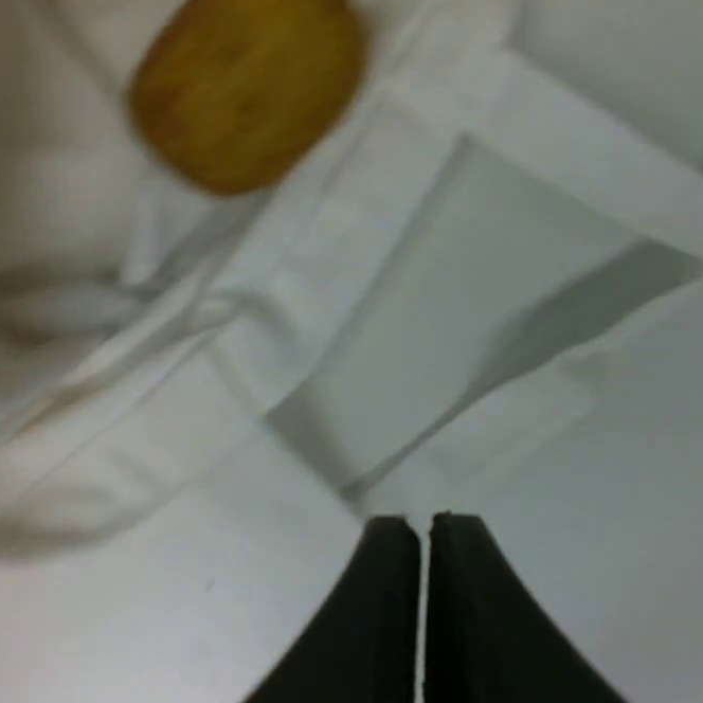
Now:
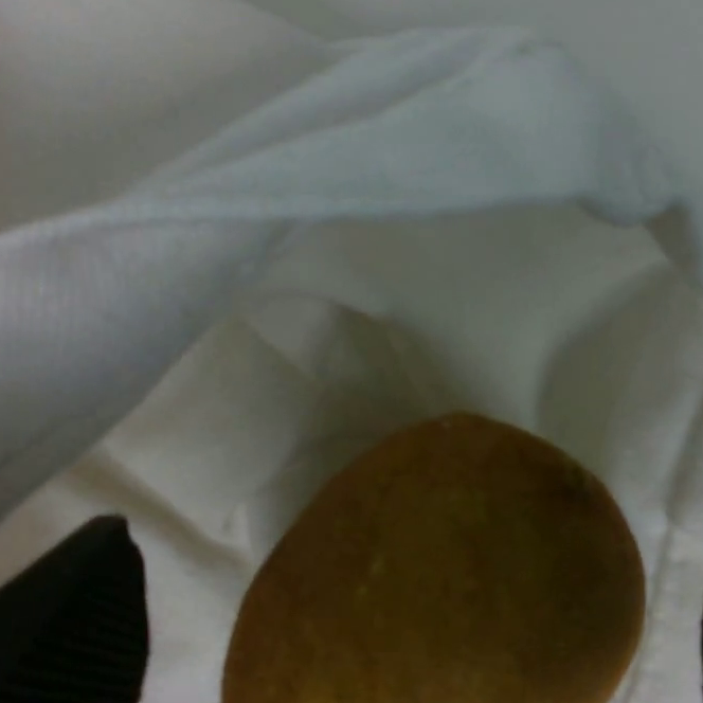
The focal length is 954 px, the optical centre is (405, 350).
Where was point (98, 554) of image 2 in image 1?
on the gripper
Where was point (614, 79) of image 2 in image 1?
out of view
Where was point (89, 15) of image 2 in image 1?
out of view
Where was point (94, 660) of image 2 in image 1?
on the gripper
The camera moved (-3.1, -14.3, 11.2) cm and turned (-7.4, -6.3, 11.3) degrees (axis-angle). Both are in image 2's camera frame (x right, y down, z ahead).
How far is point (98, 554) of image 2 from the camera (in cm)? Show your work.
Match in image 1: it moves with the camera, so can't triangulate
Depth ≈ 10.3 cm
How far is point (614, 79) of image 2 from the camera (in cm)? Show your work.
Match in image 1: out of view, so can't triangulate
Depth ≈ 19.1 cm
